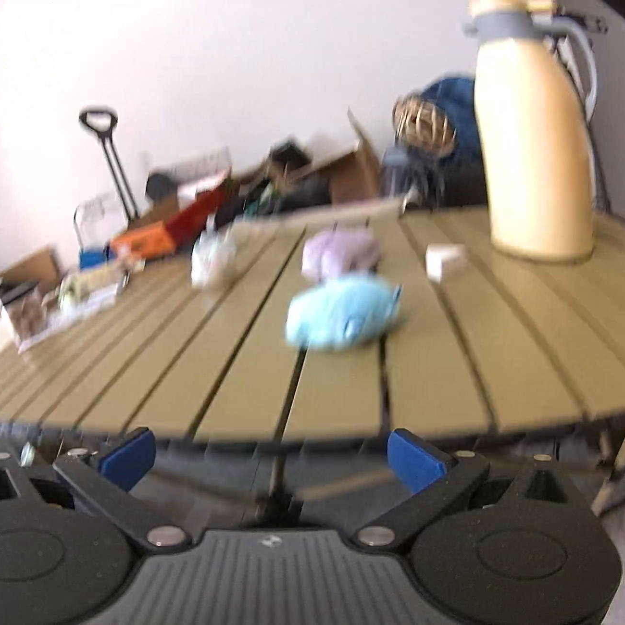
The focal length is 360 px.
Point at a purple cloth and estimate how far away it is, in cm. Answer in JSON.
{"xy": [332, 255], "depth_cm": 35.6}
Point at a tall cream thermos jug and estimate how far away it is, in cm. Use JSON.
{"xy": [530, 113], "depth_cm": 23.0}
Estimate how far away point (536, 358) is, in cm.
18.7
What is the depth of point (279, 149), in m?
0.94
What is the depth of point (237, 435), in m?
0.21
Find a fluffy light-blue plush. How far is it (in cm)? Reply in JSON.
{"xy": [353, 309], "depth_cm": 24.4}
